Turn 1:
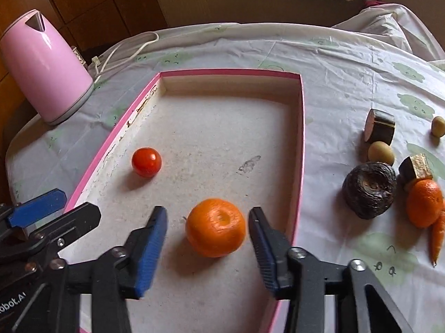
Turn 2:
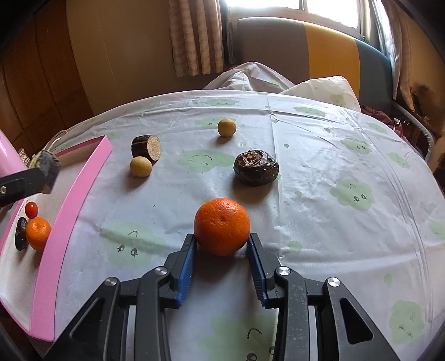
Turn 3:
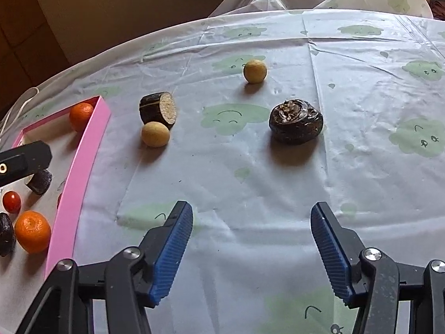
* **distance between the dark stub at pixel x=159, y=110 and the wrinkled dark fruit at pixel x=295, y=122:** 5.1 inches.
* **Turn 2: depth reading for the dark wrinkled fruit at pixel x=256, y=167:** 5.9 inches.
